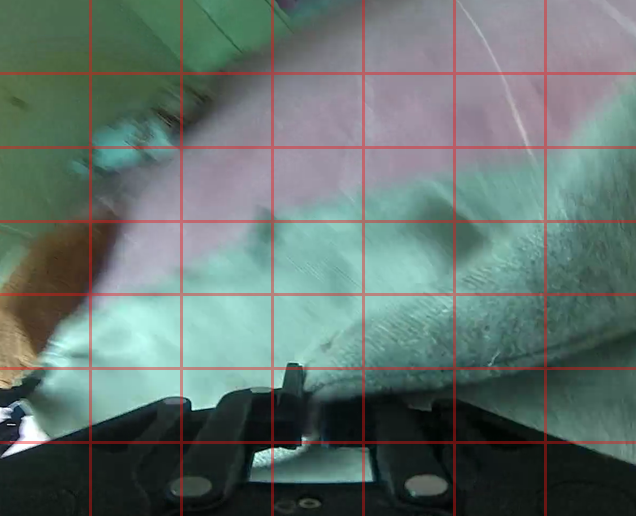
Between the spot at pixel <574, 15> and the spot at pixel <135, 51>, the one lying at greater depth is the spot at pixel <135, 51>.
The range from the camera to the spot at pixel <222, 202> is 17.2 inches.
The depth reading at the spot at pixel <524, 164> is 7.9 inches.
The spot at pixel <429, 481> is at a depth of 2.2 inches.
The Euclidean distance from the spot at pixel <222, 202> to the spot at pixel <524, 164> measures 12.8 inches.
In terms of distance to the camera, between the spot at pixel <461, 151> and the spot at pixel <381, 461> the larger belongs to the spot at pixel <461, 151>.
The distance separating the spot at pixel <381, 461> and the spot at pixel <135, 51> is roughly 82.1 inches.
